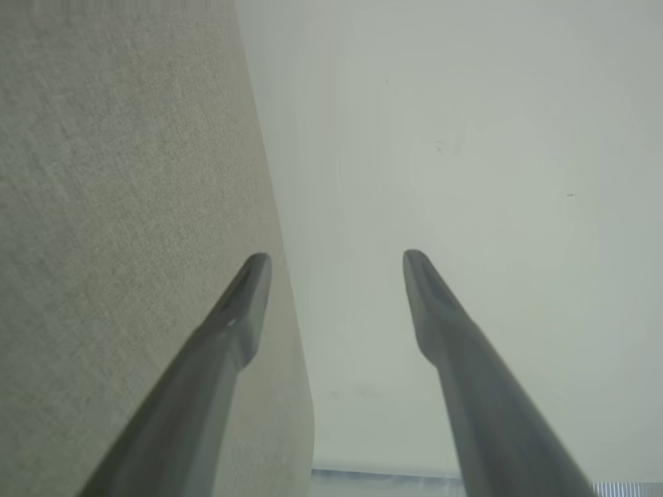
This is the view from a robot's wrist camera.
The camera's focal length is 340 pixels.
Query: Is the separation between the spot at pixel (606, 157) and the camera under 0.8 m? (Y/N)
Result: Y.
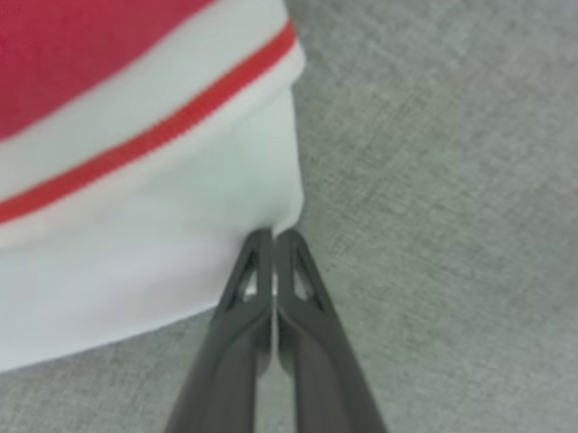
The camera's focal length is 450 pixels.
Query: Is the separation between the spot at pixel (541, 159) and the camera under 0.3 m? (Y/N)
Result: Y.
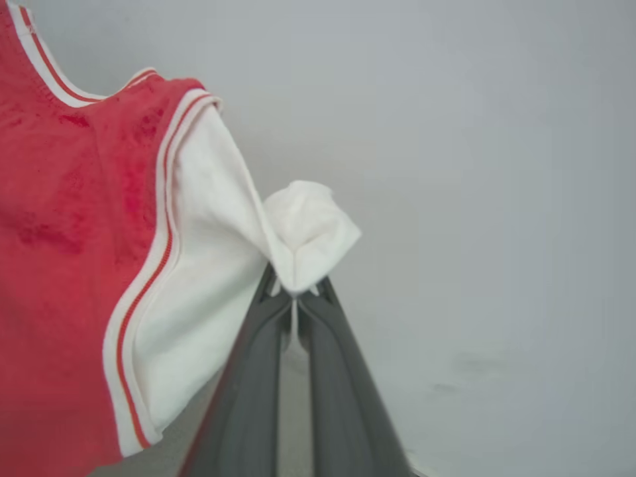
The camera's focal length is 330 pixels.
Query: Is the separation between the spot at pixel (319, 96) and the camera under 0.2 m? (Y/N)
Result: N.
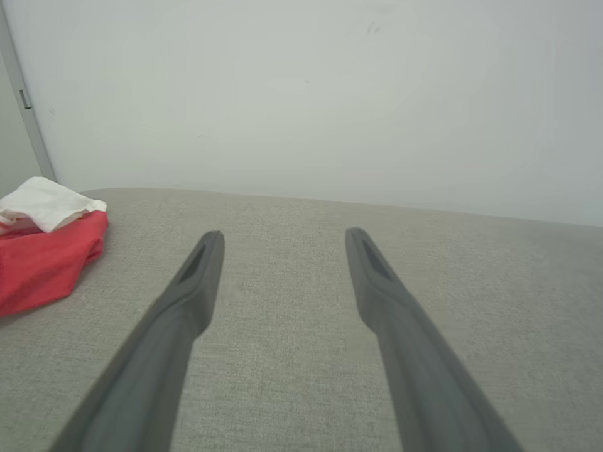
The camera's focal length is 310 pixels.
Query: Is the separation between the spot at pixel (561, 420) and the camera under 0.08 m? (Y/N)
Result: N.
